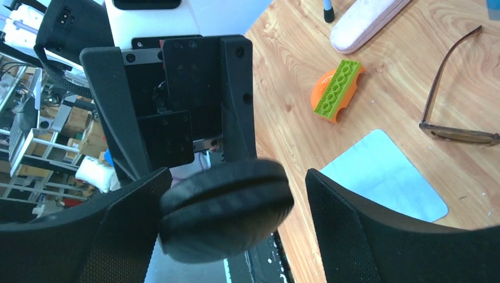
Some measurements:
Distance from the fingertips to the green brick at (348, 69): 32.3 centimetres.
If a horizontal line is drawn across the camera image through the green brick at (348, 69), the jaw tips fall below it.
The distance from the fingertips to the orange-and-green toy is 30.6 centimetres.
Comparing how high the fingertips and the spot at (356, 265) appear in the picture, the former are higher.
